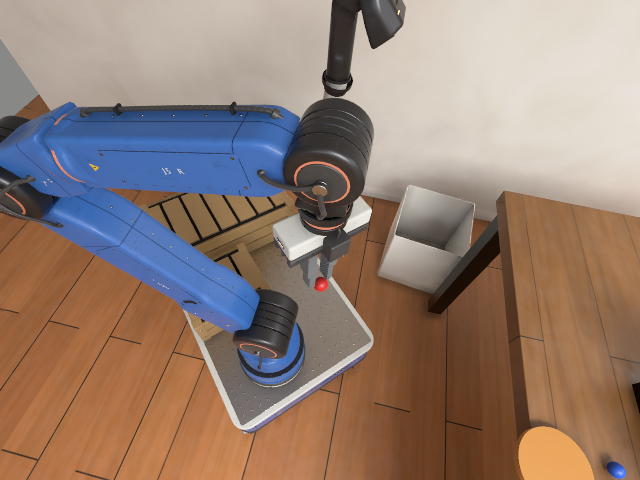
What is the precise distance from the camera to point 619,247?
2.921 ft

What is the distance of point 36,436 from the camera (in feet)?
3.95

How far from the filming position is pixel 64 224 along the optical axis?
0.54m

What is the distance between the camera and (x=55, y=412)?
1249 millimetres

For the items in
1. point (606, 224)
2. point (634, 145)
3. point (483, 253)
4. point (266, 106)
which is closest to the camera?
point (266, 106)

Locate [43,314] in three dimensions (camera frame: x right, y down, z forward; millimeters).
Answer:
(-1183, 319, 1445)

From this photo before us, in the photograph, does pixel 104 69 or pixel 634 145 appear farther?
pixel 104 69

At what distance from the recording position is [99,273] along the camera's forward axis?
1.56 m

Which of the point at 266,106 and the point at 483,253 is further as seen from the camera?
the point at 483,253

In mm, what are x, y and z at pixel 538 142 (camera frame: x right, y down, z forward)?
(920, -411, 1423)

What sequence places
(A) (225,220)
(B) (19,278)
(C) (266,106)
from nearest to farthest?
(C) (266,106)
(A) (225,220)
(B) (19,278)

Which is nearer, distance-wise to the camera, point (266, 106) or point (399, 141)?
point (266, 106)

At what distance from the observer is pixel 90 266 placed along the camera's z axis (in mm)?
1581

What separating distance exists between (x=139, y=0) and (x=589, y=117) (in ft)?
5.87

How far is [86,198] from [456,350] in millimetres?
1440

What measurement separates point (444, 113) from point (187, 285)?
124.4 centimetres

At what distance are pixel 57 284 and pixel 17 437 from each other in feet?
1.99

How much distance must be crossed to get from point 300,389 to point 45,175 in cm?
91.3

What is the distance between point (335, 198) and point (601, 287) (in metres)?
0.84

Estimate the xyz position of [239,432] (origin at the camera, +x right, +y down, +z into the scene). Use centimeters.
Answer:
(-29.7, 71.1, 124.7)

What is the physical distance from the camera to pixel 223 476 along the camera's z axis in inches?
46.15

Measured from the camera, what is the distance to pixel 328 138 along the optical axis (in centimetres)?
30.7

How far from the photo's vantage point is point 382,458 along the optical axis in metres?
1.23
